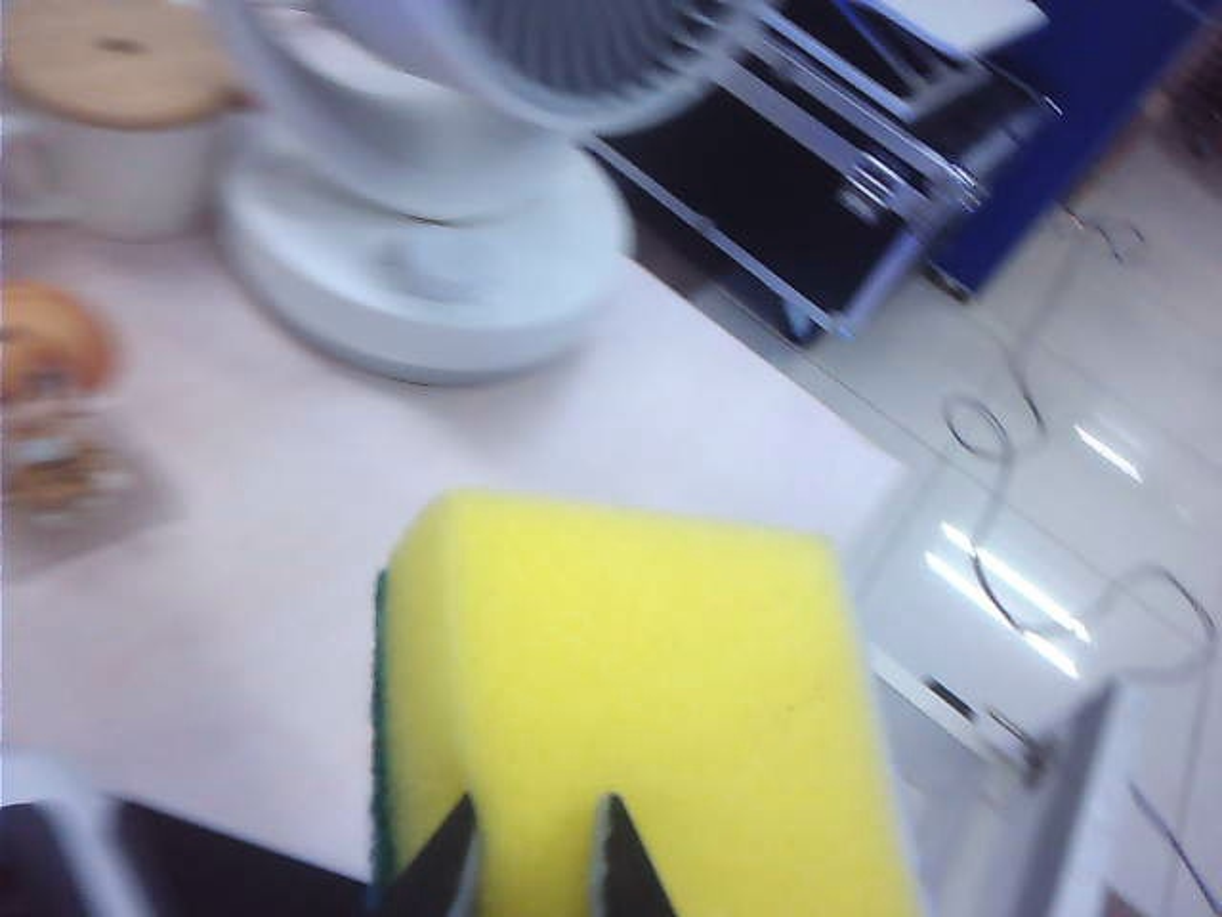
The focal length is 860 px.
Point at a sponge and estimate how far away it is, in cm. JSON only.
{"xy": [631, 709], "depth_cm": 10.8}
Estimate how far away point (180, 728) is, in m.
0.306
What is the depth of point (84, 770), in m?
0.289
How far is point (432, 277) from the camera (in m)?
0.398
